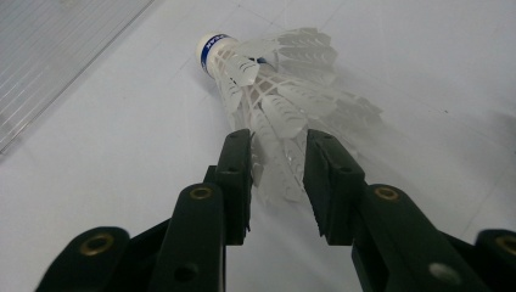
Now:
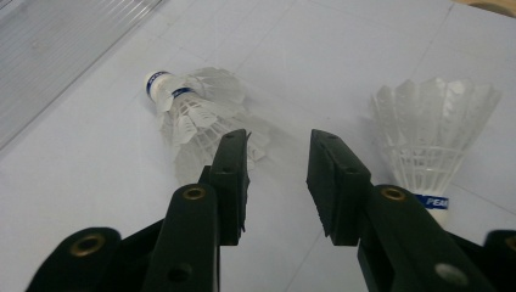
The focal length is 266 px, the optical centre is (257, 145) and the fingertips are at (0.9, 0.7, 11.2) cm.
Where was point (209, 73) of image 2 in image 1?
[295, 40]
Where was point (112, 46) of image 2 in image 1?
[153, 1]
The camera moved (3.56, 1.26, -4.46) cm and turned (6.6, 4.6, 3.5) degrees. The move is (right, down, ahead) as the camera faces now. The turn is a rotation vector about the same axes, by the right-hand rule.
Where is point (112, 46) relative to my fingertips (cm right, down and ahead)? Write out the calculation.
Same point in image 1: (153, 1)
Lens distortion: small
Without the rotation = (153, 1) rotated by (-6.6, -4.6, -3.5) degrees = (126, 41)
Parallax in x = 126 − 112 = 14 px
Pixels from centre = 126 − 257 = -131 px
Depth = (focal length × move right − pixels from centre × move ahead) / parallax = (266 × 3.56 − (-131) × (-4.46)) / 14 = (946.96 − 584.26) / 14 = 362.7 / 14 = 25.9 cm
Right of the camera ≈ -14.3 cm
Down from the camera ≈ -9.8 cm
From the fingertips = (right, down, depth) − fingertips = (-14.3, -9.8, 25.9) − (0.9, 0.7, 11.2) = (-15.2, -10.5, 14.7) cm
Between the fingers? no
